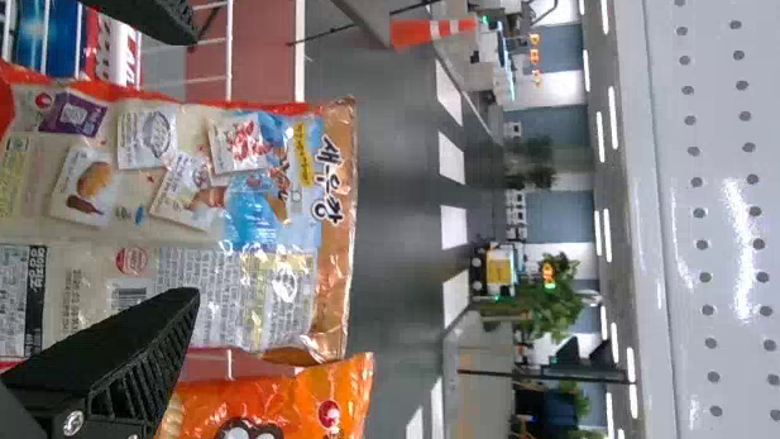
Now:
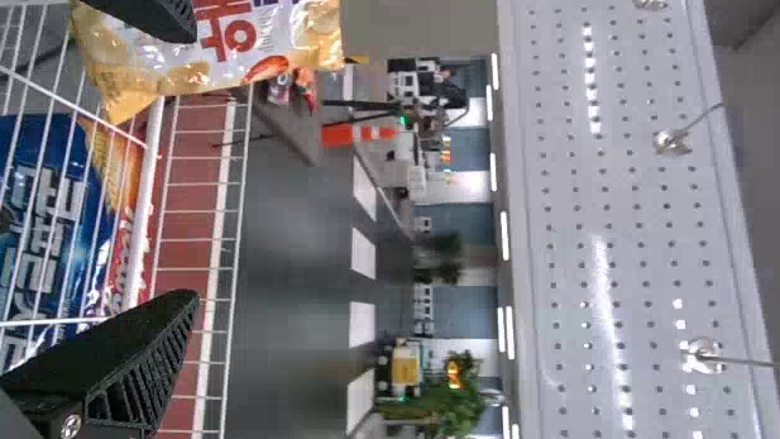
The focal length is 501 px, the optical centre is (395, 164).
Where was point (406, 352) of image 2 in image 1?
[500, 254]
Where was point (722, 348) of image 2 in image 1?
out of view
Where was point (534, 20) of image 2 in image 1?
out of view
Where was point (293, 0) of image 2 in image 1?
out of view
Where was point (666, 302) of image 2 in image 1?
out of view
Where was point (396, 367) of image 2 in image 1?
[490, 268]
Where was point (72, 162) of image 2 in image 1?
out of view
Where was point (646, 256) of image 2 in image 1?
out of view
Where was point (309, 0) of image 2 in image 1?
out of view
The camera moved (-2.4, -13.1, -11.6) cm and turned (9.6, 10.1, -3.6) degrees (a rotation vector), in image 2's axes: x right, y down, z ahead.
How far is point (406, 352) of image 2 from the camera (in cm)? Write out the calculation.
Match in image 1: (500, 254)
Lens distortion: small
With the camera's turn undone = (500, 254) rotated by (-9.6, -10.1, 3.6) degrees = (404, 345)
Parallax in y = 345 - 352 = -7 px, too small to triangulate
Depth: about 645.2 cm
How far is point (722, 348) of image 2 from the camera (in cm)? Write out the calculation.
Match in image 1: out of view, so can't triangulate
Depth: about 38.7 cm
